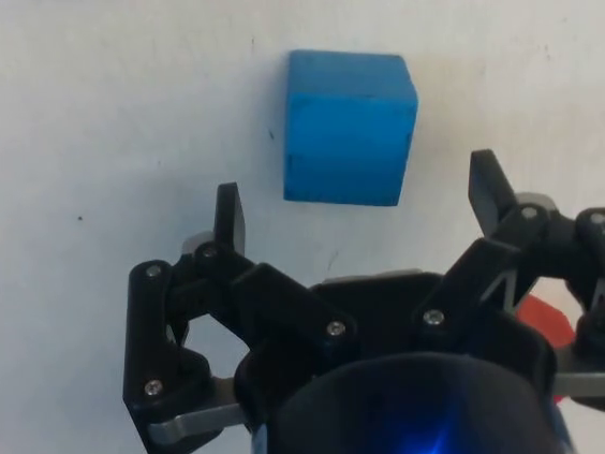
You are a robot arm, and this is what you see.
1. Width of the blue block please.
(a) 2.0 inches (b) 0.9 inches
a
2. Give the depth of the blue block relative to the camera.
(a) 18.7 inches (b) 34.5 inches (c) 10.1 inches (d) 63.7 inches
c
